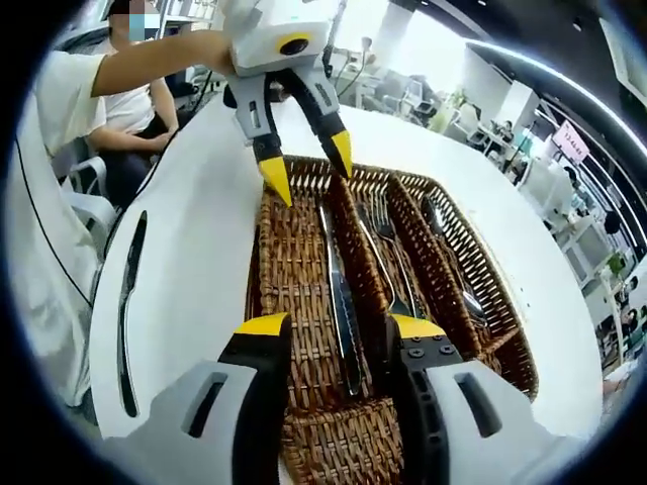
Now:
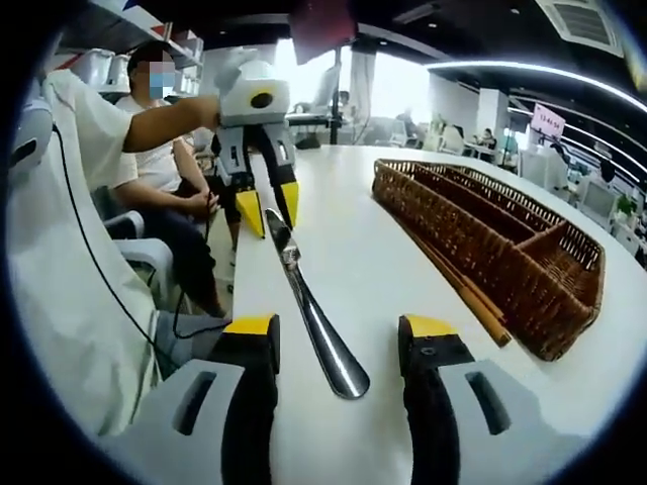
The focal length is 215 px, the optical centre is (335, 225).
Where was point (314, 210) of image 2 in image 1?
[179, 222]
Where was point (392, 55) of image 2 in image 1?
[432, 17]
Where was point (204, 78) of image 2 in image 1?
[221, 2]
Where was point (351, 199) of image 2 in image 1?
[229, 207]
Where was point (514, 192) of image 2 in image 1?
[476, 245]
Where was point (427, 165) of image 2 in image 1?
[362, 168]
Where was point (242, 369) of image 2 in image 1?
on the gripper
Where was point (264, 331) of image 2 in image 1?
on the gripper
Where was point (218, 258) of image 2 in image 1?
hidden
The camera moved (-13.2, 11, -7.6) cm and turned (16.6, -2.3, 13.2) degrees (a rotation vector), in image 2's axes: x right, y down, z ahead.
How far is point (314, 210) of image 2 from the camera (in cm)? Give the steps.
In image 1: (179, 222)
Lens distortion: too large to triangulate
Depth by eye ≈ 26.7 cm
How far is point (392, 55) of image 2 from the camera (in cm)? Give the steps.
In image 1: (432, 17)
Lens distortion: too large to triangulate
Depth by eye ≈ 337.8 cm
